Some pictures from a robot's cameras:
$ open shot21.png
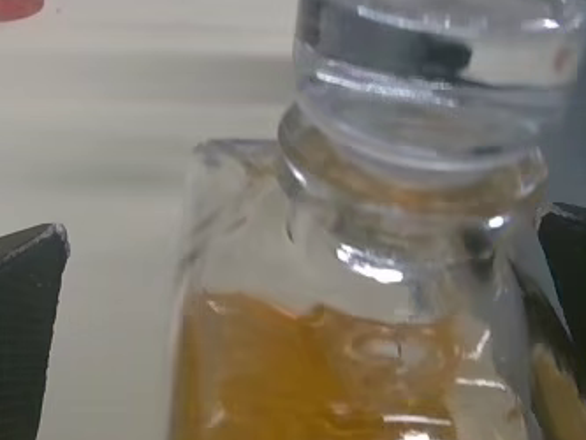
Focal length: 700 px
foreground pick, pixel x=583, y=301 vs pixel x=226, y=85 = Pixel x=583, y=301
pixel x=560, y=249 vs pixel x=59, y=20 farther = Pixel x=59, y=20
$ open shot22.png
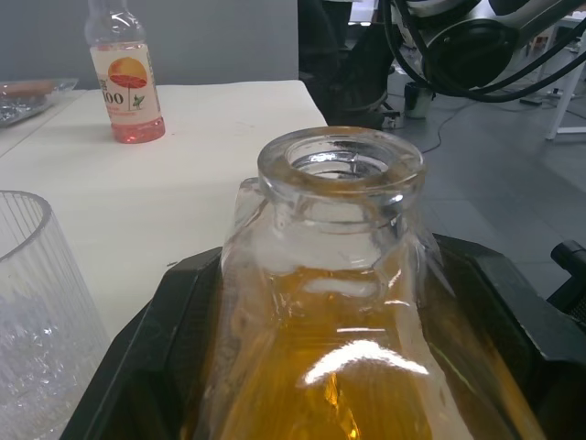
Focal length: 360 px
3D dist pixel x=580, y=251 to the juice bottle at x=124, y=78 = 62.7 centimetres
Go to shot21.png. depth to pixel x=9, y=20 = 43.3 centimetres
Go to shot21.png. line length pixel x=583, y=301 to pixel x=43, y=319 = 6.8 centimetres
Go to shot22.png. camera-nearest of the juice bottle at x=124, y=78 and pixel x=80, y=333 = Pixel x=80, y=333
